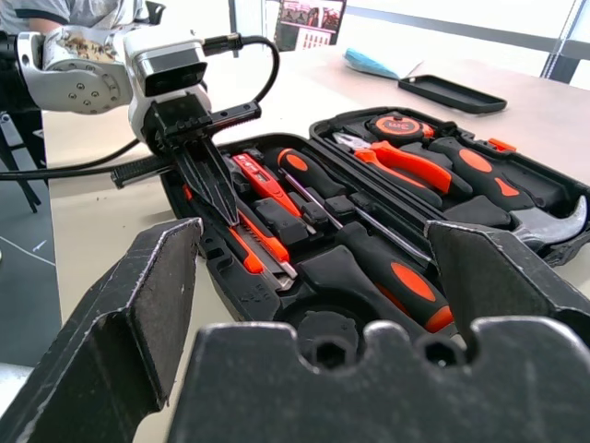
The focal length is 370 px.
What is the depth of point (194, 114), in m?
0.261
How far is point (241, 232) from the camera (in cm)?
24.5
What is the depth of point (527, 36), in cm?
78.6
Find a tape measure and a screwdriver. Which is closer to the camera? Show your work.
Tape measure: at (398, 129), depth ≈ 38.0 cm
Screwdriver: at (396, 279), depth ≈ 21.5 cm
Depths: 21.5 < 38.0
Closer: screwdriver
